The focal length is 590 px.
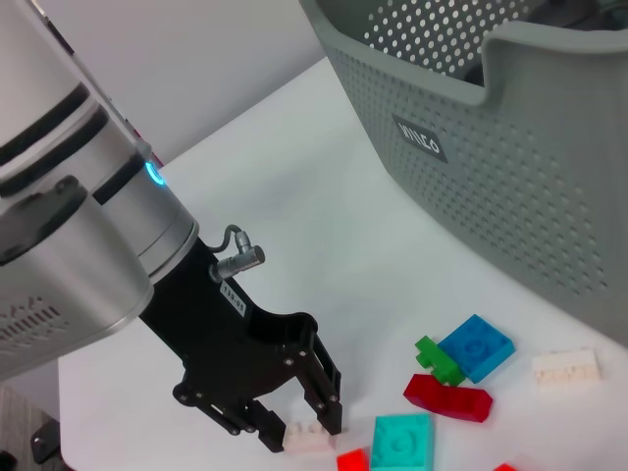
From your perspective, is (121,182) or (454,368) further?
(454,368)

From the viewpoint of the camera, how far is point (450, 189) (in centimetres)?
36.0

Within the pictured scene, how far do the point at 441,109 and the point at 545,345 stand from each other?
146mm

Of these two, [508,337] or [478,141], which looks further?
[508,337]

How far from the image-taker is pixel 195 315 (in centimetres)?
29.0

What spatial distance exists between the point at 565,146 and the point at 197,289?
0.172 metres

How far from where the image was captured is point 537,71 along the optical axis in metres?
0.208

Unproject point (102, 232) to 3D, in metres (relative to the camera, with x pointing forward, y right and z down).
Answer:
(0.215, -0.078, -0.003)

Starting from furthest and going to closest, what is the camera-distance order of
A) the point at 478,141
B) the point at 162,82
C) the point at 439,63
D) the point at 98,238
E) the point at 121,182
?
the point at 162,82, the point at 439,63, the point at 478,141, the point at 121,182, the point at 98,238

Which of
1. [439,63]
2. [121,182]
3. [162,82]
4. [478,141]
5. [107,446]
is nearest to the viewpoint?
[121,182]

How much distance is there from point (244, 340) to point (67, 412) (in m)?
0.273

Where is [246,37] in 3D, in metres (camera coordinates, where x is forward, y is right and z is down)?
(0.737, -0.090, -0.249)

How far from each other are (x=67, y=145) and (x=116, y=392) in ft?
1.006

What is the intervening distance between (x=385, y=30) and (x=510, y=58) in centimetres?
29.5

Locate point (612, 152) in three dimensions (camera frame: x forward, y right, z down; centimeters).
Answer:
(21.0, 10.2, -3.0)

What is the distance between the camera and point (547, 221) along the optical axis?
28.1cm

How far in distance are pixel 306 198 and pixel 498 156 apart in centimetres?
29.2

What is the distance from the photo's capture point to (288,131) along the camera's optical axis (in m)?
0.668

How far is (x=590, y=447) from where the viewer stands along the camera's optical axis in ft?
0.941

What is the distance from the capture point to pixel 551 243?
0.958 feet

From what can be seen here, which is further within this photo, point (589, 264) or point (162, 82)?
point (162, 82)

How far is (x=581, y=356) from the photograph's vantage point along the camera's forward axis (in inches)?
12.18

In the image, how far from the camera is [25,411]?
5.928ft
